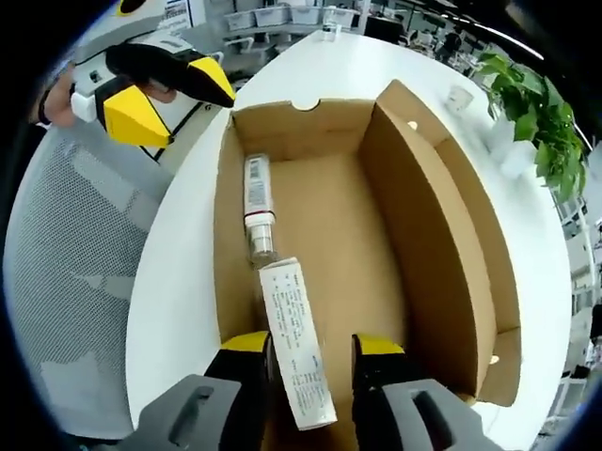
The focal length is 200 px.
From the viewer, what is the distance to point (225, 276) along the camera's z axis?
0.112m

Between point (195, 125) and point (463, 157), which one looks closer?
point (463, 157)

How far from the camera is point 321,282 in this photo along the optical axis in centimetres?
18.4

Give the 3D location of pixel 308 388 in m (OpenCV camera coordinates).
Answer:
(-0.001, 0.086, 0.093)

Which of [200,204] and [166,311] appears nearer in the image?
[166,311]

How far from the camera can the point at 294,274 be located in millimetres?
118

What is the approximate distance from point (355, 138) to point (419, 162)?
0.344 ft

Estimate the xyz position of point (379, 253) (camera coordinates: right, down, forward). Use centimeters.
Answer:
(7.2, 1.2, 19.8)

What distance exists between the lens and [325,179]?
22.7cm

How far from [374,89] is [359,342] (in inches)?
19.08

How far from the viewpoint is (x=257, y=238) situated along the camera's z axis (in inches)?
6.83

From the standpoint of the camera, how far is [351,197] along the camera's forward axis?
0.220 meters

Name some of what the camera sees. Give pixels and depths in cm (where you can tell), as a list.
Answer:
- long white printed carton [297, 343]: 10.4 cm
- grey mesh chair [66, 282]
- white tube [254, 199]: 18.2 cm

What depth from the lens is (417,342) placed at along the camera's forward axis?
6.19 inches

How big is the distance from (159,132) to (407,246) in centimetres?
20.5

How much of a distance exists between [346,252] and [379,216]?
59 mm

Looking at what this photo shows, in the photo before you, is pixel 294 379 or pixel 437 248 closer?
pixel 294 379

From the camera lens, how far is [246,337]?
9.7cm
